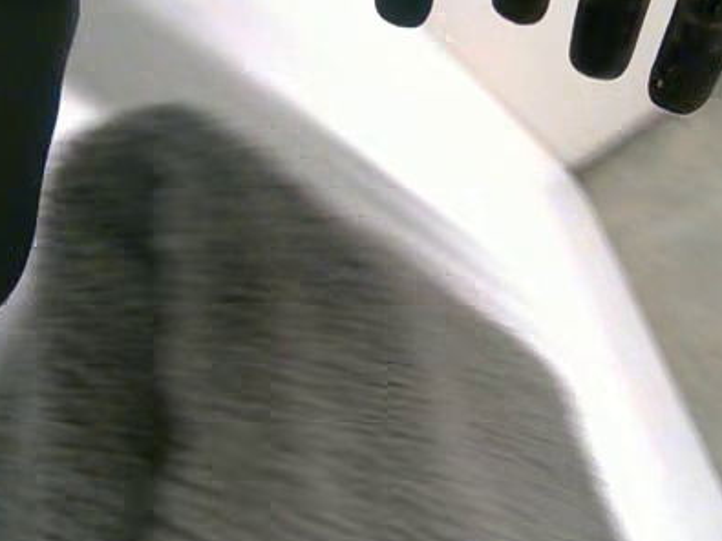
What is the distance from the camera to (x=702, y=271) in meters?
0.719

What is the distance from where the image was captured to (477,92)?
73.5 centimetres

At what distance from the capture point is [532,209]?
66.2cm

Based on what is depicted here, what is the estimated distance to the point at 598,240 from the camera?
0.782 m

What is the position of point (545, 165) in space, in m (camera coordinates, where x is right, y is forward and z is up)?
(0.205, 0.793, 0.116)

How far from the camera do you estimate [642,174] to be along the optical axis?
82.0 centimetres

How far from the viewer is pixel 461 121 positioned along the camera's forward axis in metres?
0.637

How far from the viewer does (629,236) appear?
79.6 centimetres

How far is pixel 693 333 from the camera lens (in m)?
0.699

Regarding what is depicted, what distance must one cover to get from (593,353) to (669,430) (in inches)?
4.43

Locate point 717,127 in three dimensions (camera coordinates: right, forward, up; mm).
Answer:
(392, 777, 158)

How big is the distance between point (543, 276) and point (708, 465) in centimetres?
23.3

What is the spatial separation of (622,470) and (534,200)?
0.921 ft
